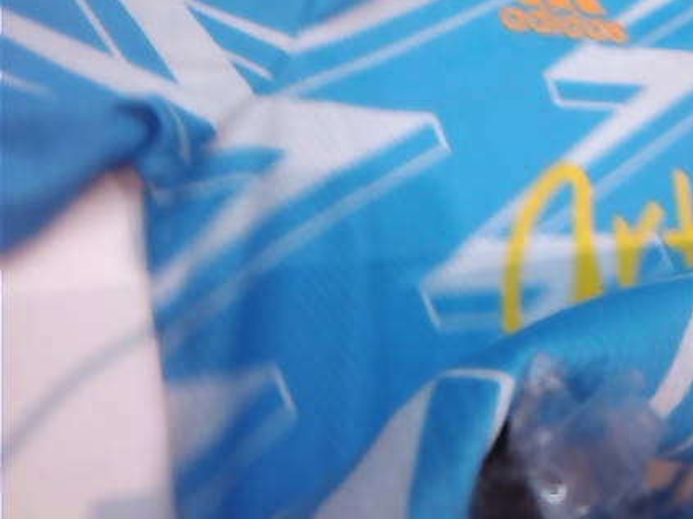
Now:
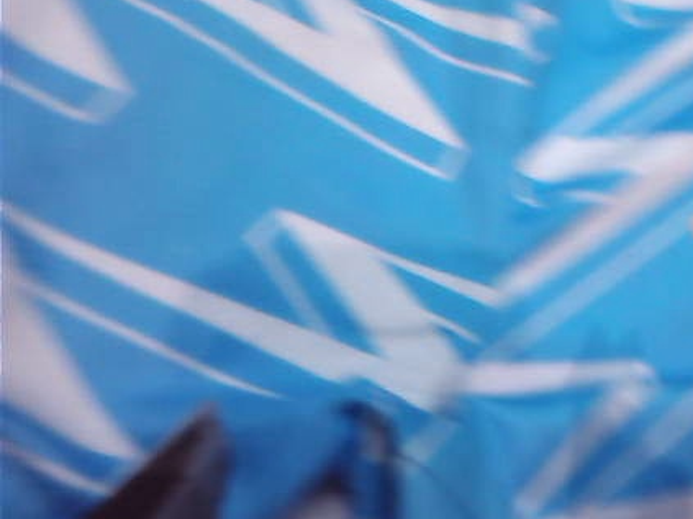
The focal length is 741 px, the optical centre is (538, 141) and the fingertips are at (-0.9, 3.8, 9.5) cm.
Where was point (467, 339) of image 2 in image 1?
[261, 76]
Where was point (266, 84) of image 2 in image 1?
out of view
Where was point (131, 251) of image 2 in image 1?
out of view
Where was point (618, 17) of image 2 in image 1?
out of view
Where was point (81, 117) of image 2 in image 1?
out of view
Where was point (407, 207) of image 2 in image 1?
out of view
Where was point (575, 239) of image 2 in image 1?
[381, 7]
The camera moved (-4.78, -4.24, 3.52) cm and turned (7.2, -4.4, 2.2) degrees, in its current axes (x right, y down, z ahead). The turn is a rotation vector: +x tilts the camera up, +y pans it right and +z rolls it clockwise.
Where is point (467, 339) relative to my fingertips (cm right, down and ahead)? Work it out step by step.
In image 1: (261, 76)
Lens distortion: small
Without the rotation = (261, 76) rotated by (-7.2, 4.4, -2.2) degrees = (324, 179)
Shift in y = 179 - 339 = -160 px
Pixels from centre = 179 - 141 = 38 px
Depth = (focal length * move down - pixels from centre * move ahead) / shift = (741 * (-4.24) - 38 * 3.52) / (-160) = (-3141.84 - 133.76) / (-160) = -3275.6 / (-160) = 20.5 cm
Right of the camera = (x - centre x) * depth / focal length = (467 - 538) * 20.5 / 741 = -2.0 cm
Down from the camera = (y - centre y) * depth / focal length = (339 - 141) * 20.5 / 741 = 5.5 cm
Offset = (right, down, depth) - fingertips = (-2.0, 5.5, 20.5) - (-0.9, 3.8, 9.5) = (-1.1, 1.7, 11.0) cm
Would closing now pinch that exact spot? no
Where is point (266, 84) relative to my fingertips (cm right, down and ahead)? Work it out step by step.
In image 1: out of view, so can't triangulate
Depth: about 21.3 cm
Right of the camera = (x - centre x) * depth / focal length = (266 - 538) * 21.3 / 741 = -7.8 cm
Down from the camera = (y - centre y) * depth / focal length = (84 - 141) * 21.3 / 741 = -1.6 cm
Offset = (right, down, depth) - fingertips = (-7.8, -1.6, 21.3) - (-0.9, 3.8, 9.5) = (-6.9, -5.4, 11.8) cm
Would closing now pinch that exact spot? no
